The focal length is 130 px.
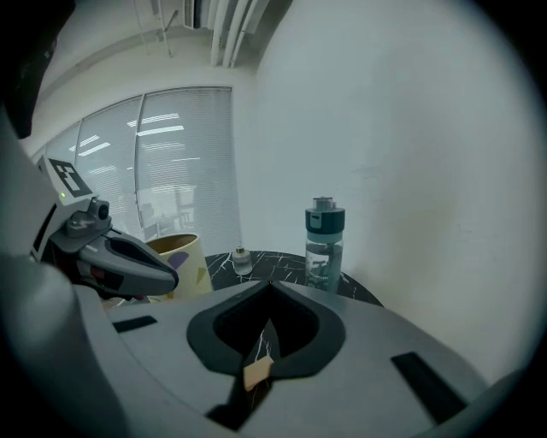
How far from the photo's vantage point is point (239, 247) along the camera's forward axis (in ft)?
1.478

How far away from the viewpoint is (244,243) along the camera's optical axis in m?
1.441

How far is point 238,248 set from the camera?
445mm

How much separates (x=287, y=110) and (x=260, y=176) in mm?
600

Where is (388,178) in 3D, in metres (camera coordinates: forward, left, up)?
(0.299, -0.345, 0.117)

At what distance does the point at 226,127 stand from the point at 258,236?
4.147 ft

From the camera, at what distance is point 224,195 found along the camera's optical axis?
131.6cm

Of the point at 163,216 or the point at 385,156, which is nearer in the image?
the point at 385,156

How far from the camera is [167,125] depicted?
3.231 ft

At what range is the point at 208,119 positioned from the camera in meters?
1.134

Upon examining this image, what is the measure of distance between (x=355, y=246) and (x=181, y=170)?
5.065 feet

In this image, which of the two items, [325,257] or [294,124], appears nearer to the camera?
[325,257]

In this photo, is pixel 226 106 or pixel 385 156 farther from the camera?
pixel 226 106

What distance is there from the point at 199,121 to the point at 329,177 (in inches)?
58.56

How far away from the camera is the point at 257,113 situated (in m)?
1.064

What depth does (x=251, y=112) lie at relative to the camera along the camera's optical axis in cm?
116.3

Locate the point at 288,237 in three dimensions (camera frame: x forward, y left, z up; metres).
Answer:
(0.865, -0.109, -0.134)

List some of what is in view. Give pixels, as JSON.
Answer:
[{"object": "tan block", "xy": [257, 371]}]
